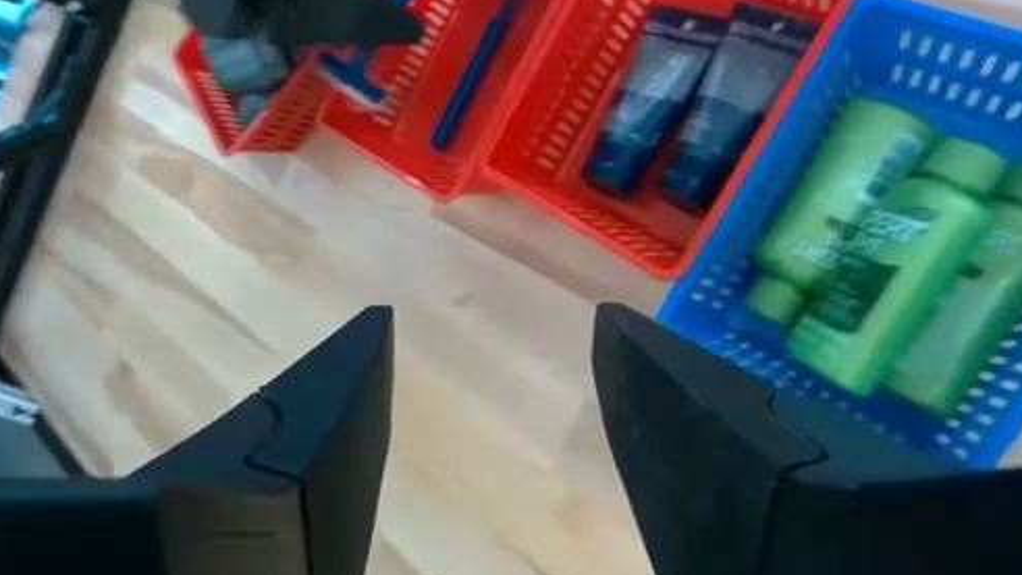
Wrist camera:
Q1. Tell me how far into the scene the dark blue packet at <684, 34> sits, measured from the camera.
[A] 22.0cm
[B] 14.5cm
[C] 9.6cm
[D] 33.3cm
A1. D

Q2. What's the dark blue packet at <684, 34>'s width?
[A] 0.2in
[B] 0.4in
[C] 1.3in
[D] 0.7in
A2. C

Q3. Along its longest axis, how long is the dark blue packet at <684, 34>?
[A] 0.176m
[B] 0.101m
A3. B

